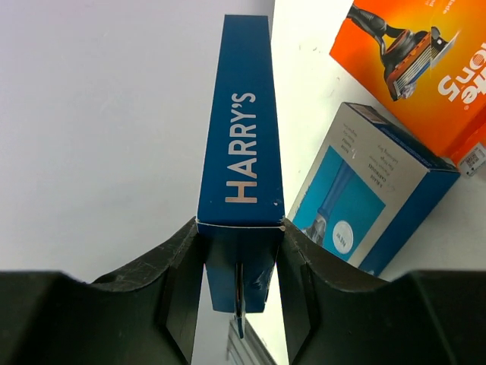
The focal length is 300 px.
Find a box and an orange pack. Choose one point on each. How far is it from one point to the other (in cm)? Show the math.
Box: pixel (375, 182), depth ≈ 23.6 cm
Orange pack: pixel (415, 52), depth ≈ 21.9 cm
Difference in the image plane ≈ 9.9 cm
Depth difference = 23.6 − 21.9 = 1.7 cm
Distance = √(difference in the image plane² + depth difference²) = √(9.9² + 1.7²) = 10.0 cm
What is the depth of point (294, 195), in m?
0.412
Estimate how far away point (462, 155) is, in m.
0.191
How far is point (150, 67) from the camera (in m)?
0.482
